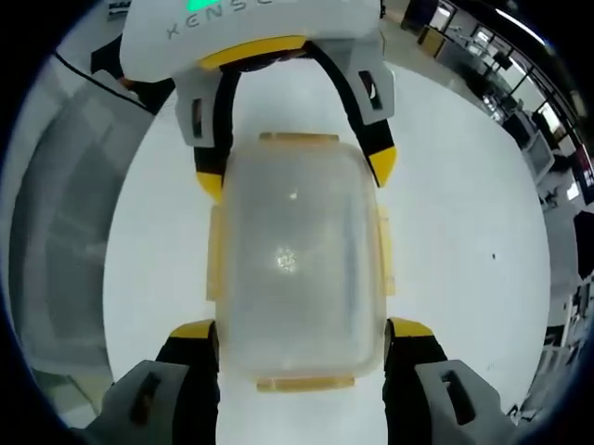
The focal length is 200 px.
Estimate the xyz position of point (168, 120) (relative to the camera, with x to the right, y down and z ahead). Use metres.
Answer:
(-0.214, -0.176, 0.229)

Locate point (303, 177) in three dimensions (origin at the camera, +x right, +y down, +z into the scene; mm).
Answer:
(3, -38, 143)

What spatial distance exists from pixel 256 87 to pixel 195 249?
0.27 metres

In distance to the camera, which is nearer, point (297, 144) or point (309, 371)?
point (309, 371)

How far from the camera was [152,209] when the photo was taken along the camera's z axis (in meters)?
0.19

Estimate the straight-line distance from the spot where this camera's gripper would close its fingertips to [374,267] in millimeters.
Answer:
50

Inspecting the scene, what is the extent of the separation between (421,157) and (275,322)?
28.8 cm

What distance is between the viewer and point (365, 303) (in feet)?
0.40

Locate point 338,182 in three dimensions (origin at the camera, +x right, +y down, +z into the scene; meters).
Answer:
(0.029, -0.035, 0.144)

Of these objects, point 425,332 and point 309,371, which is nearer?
point 425,332

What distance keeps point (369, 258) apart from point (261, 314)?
0.08 meters

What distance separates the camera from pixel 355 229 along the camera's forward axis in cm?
13.7

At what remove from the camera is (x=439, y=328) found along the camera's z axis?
6.78 inches

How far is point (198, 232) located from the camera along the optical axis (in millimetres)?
185

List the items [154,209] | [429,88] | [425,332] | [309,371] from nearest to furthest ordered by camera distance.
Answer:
[425,332] → [309,371] → [154,209] → [429,88]

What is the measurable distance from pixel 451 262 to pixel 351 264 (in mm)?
176

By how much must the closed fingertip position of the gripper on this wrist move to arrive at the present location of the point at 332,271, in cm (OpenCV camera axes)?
(1.1, -2.6, 0.2)

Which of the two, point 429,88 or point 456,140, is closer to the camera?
point 456,140

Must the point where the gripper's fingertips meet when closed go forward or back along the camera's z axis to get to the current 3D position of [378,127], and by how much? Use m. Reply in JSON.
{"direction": "back", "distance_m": 0.028}

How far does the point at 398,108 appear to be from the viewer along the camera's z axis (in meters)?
0.27

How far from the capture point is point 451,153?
255mm

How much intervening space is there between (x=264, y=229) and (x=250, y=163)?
0.05 m

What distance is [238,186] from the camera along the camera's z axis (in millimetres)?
137

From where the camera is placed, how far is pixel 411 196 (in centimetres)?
21.7

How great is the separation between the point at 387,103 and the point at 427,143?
0.24 metres

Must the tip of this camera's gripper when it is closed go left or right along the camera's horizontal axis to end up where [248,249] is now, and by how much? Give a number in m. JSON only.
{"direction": "left", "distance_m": 0.047}

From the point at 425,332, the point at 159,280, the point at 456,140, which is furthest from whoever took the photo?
the point at 456,140
